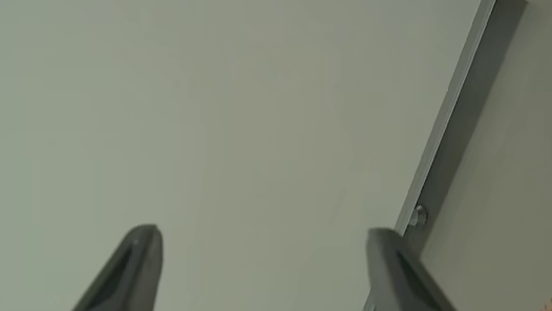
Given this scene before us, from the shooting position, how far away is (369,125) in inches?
27.71

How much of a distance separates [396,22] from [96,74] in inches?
14.44

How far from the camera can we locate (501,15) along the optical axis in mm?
715

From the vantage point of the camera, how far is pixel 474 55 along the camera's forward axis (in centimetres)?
68.9

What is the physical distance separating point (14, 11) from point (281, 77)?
12.30 inches

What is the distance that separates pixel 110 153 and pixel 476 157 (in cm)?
50.6

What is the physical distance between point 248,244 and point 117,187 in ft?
0.679

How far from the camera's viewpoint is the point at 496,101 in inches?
28.36

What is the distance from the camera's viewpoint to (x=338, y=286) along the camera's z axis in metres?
0.814

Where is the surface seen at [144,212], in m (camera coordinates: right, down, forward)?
(-0.178, 0.079, 0.684)

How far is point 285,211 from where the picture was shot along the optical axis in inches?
28.92

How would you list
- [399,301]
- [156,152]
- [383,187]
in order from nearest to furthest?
[399,301], [156,152], [383,187]

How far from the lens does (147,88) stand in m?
0.619

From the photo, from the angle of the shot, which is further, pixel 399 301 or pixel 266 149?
pixel 266 149

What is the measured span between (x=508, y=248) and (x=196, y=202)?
41.0 cm

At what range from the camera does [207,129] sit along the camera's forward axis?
25.88 inches

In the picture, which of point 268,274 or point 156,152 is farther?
point 268,274

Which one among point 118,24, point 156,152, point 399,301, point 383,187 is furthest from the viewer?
point 383,187

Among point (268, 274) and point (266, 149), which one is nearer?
point (266, 149)

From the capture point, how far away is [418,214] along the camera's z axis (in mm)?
838

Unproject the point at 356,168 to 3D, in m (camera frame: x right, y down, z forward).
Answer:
(0.113, 0.020, 0.728)

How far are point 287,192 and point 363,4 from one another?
263mm

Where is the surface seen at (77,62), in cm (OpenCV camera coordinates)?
(-22.8, -10.6, 58.8)
